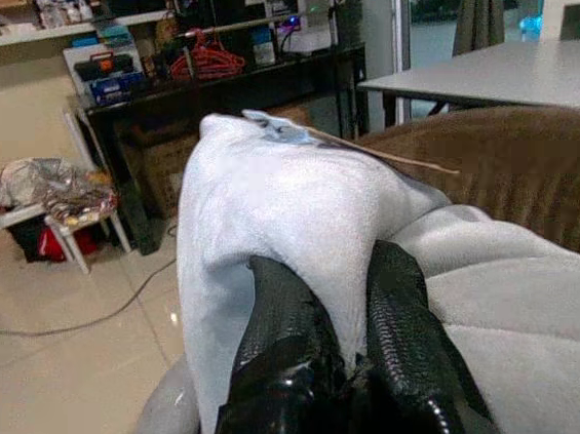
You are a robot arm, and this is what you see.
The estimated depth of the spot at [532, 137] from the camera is 64.9 centimetres.
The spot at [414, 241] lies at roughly 11.3 centimetres from the camera.
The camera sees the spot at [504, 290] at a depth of 8.7 centimetres.
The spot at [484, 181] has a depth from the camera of 68.0 centimetres.
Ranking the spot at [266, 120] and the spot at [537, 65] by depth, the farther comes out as the spot at [537, 65].
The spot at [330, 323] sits 6.5 centimetres from the camera.
